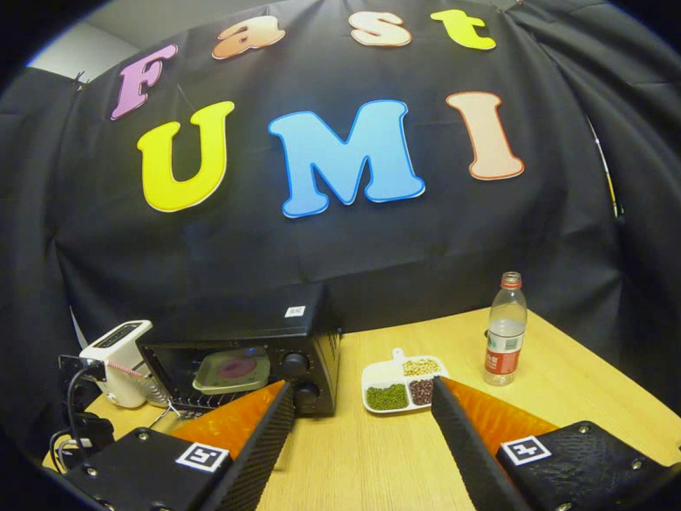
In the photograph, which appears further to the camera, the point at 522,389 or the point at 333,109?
the point at 333,109

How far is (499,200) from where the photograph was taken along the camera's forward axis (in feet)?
2.03

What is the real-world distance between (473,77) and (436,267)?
0.64m

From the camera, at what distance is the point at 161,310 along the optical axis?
2.311 ft

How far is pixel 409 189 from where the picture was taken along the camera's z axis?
2.054 feet

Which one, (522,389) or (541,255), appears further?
(541,255)

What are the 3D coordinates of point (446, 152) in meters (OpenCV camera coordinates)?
(0.254, -0.293, 0.611)

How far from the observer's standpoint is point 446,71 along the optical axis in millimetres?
581

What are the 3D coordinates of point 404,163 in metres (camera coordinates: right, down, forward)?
(0.147, -0.249, 0.617)

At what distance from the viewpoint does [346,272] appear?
66.8 centimetres

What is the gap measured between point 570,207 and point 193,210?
1053 mm

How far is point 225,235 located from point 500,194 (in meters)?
0.71

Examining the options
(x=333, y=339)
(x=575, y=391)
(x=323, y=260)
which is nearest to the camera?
(x=575, y=391)

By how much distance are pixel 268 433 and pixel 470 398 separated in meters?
0.10

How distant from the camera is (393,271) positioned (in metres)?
0.66

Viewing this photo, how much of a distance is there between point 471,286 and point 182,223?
0.79 metres

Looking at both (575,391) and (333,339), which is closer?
(575,391)

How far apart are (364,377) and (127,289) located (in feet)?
2.48

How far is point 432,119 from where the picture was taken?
1.972ft

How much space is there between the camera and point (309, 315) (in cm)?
40.9

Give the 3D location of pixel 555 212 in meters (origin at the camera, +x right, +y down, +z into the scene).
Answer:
(0.600, -0.150, 0.610)

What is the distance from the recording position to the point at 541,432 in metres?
0.06

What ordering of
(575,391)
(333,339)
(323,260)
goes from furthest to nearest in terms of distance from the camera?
(323,260)
(333,339)
(575,391)
